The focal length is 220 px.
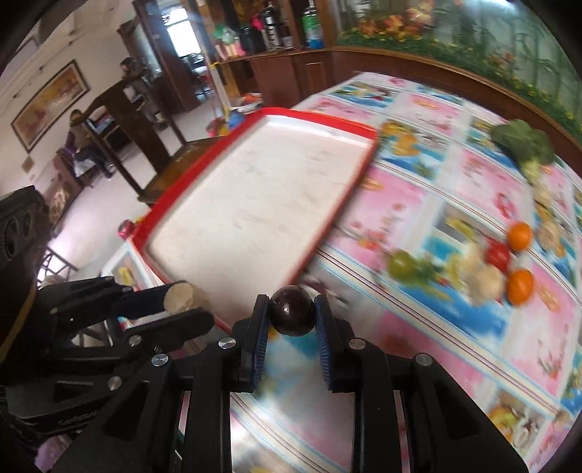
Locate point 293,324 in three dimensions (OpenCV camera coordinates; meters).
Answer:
(0.002, 0.040, 0.106)

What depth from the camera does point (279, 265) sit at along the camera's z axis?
0.203 metres

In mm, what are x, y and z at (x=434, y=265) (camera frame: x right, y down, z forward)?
(133, 21, 172)

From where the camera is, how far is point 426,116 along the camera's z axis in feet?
1.004

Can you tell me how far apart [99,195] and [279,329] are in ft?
10.670

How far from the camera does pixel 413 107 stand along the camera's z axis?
12.87 inches

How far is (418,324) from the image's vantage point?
0.150 metres

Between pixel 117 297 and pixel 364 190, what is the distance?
0.251m

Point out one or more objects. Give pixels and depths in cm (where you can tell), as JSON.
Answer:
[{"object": "red fruit", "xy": [498, 255]}, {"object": "patterned tablecloth", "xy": [418, 204], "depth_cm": 21.1}, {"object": "green fruit", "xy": [400, 264], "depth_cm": 18.1}, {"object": "tan fruit", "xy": [182, 297], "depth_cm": 12.7}, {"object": "dark purple round fruit", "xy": [292, 315], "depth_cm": 10.6}]

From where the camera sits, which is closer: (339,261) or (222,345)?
(222,345)

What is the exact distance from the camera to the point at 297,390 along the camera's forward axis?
5.65 inches

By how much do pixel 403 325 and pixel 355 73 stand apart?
1.381 m

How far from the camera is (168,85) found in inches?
97.35

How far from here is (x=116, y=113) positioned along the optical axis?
59.9 centimetres

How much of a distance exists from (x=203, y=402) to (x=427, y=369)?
7.0 cm

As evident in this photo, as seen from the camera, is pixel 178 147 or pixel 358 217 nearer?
pixel 358 217

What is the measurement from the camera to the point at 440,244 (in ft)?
0.595

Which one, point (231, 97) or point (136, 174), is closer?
point (231, 97)
